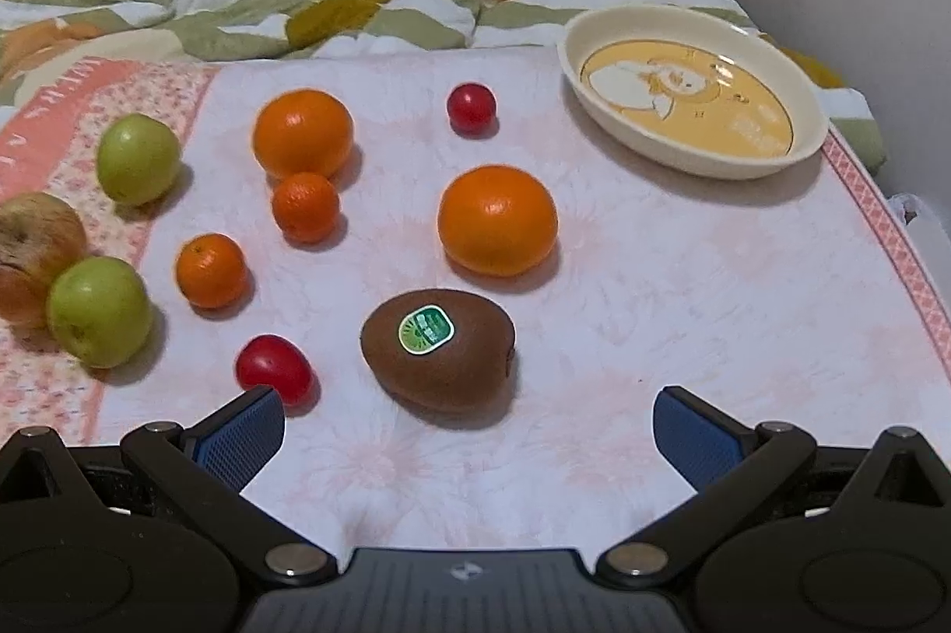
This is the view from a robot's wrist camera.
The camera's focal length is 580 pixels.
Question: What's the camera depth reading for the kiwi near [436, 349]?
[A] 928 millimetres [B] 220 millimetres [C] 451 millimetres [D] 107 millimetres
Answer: B

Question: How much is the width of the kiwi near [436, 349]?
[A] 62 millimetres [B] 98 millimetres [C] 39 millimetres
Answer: A

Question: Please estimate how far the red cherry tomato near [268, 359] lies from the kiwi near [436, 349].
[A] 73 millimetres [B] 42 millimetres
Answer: A

